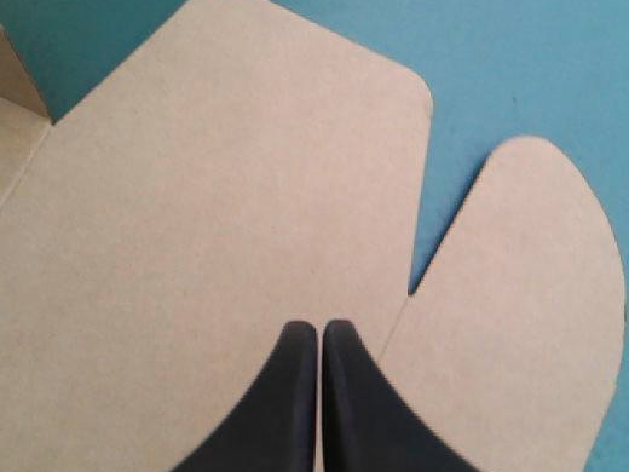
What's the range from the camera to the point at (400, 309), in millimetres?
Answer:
279
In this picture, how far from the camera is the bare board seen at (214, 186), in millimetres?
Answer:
278
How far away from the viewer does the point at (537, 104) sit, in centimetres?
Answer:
30
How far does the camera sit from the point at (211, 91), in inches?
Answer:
11
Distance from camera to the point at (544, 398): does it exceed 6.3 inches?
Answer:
yes
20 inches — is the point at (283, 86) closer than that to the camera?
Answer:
yes
